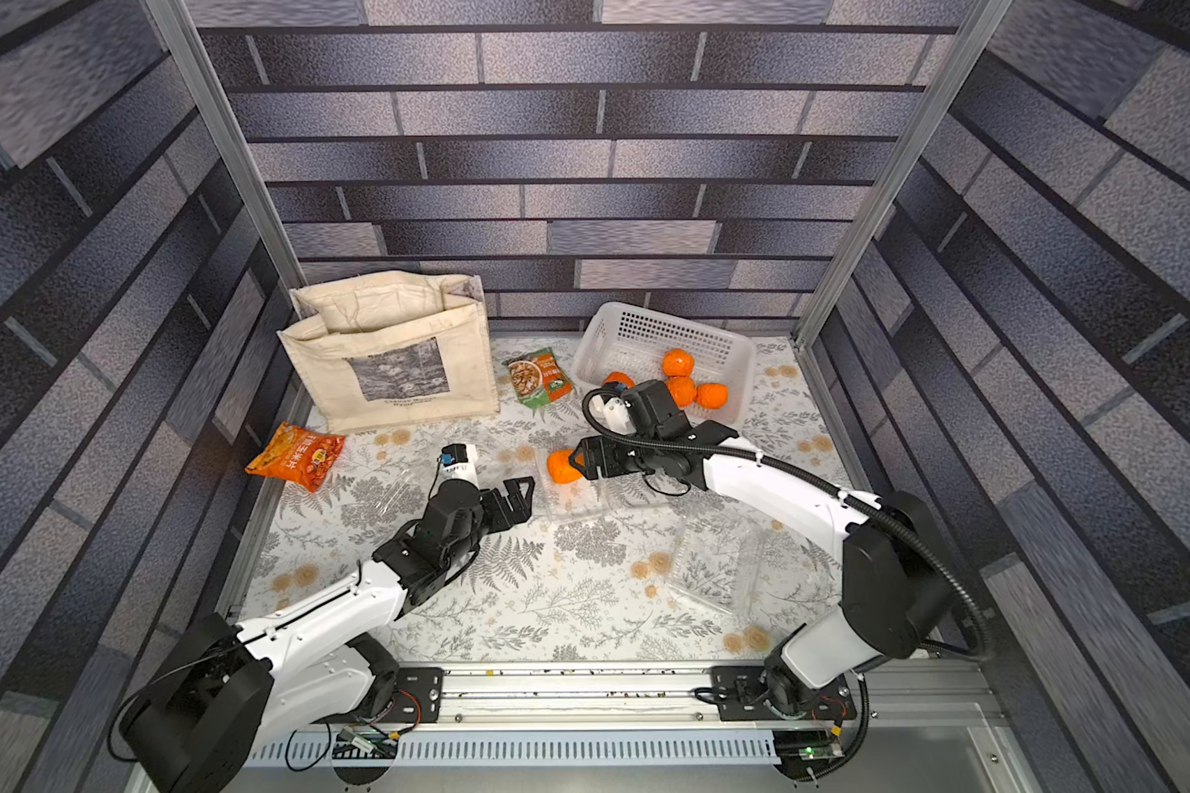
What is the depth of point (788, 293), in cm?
119.3
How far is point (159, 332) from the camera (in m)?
0.740
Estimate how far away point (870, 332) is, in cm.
103.3
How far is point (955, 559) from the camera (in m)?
0.820
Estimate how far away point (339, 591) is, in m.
0.544
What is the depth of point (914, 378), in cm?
90.6
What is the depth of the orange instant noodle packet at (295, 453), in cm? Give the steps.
Edges: (287, 479), (303, 427)
Real span ≈ 10.6 cm
Span in pixels = √((303 - 287)² + (479 - 427)²) = 54 px
Focal length ≈ 510 px
Depth = focal length × real span / span in pixels = 510 × 10.6 / 54 = 100.1 cm
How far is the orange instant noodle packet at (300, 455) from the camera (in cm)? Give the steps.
Edges: (266, 445), (333, 465)
Real span ≈ 13.7 cm
Span in pixels = √((333 - 266)² + (465 - 445)²) = 70 px
Depth = focal length × real span / span in pixels = 510 × 13.7 / 70 = 99.8 cm
